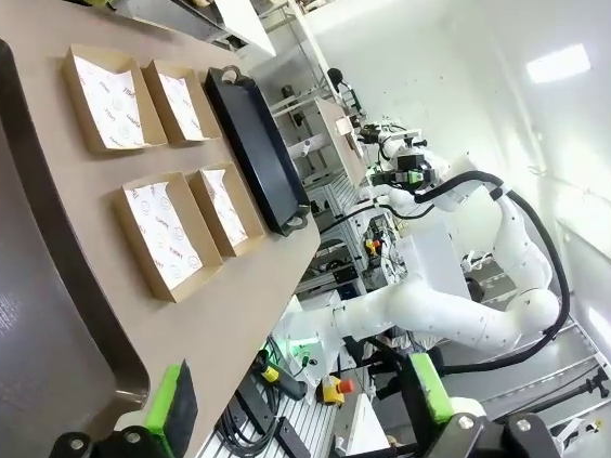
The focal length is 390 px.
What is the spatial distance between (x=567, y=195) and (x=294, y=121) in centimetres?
289.9

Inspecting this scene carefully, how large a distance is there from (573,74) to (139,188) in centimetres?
308.7

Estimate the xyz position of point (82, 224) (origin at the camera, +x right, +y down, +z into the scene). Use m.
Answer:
(-0.226, -0.006, 0.356)

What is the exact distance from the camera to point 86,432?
0.861 ft

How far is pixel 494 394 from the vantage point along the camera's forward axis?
315.5cm

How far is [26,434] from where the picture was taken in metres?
0.211

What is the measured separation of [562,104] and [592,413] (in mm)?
2505

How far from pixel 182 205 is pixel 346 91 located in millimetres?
3795

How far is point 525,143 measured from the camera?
3831 millimetres

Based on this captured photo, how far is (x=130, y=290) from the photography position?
389 millimetres

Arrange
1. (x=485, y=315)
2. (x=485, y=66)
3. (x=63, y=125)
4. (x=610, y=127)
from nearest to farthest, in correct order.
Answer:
(x=63, y=125)
(x=485, y=315)
(x=610, y=127)
(x=485, y=66)

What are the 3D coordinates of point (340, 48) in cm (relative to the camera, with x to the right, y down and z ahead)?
(40.7, -205.0, 412.0)

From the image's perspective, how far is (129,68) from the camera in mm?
500

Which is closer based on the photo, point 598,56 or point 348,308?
point 348,308

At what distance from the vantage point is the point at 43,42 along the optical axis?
14.11 inches

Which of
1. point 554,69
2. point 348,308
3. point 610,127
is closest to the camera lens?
point 348,308

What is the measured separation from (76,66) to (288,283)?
0.560 meters

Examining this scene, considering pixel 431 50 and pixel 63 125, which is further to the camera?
pixel 431 50

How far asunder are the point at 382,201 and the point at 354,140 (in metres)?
0.562

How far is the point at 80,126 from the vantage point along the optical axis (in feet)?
1.284

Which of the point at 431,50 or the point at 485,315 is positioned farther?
the point at 431,50

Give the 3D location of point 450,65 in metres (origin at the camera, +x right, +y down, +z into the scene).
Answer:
(1.649, -1.862, 3.998)

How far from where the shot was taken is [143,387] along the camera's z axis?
323 mm
